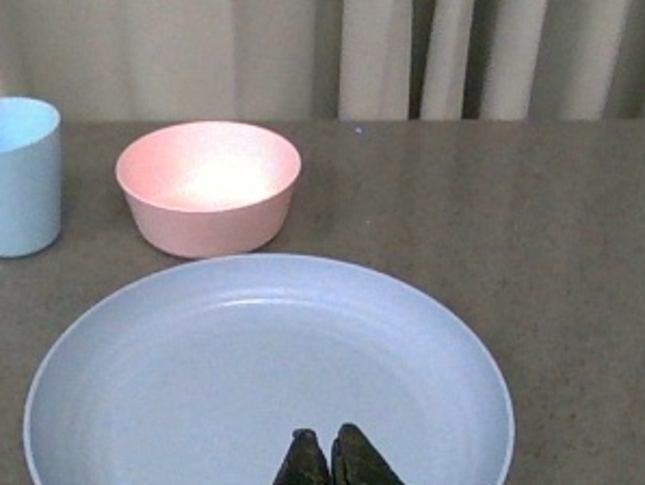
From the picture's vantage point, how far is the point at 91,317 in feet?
1.43

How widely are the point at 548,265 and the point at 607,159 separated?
0.17 metres

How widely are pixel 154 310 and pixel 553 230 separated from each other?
27.4 cm

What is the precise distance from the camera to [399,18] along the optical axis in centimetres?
66.6

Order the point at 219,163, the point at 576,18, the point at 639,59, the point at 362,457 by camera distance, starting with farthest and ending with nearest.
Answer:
the point at 639,59
the point at 576,18
the point at 219,163
the point at 362,457

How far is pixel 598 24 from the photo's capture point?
702 mm

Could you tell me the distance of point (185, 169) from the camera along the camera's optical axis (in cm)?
59.9

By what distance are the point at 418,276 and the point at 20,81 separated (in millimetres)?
374

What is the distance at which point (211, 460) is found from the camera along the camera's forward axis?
1.275 ft

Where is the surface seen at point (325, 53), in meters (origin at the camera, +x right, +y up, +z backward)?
(0.002, 0.157, -0.720)

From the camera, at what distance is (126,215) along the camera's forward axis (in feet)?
1.90

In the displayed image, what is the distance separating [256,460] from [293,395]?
0.05 metres

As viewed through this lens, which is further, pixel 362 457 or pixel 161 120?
pixel 161 120

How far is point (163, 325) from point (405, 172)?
25.4 cm

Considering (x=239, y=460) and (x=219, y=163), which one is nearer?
(x=239, y=460)

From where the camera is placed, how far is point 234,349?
452mm

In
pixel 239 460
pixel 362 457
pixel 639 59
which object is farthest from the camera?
pixel 639 59

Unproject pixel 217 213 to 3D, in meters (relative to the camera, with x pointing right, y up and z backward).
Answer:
(-0.062, 0.017, -0.504)

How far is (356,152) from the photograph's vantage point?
668mm

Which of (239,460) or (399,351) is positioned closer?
(239,460)

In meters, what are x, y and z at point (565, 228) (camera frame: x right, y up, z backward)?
(0.160, 0.009, -0.586)

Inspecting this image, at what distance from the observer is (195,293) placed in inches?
18.69

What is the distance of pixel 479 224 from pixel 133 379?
0.27 meters
